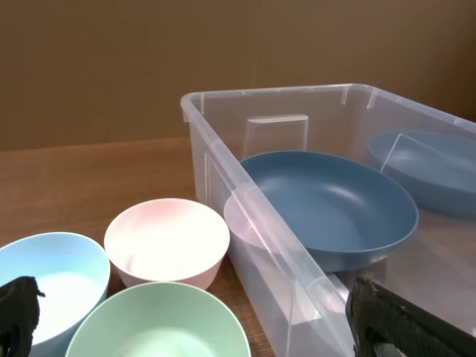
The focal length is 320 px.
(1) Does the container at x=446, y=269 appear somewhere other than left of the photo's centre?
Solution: Yes
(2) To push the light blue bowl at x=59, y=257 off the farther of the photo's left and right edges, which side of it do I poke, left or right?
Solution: Left
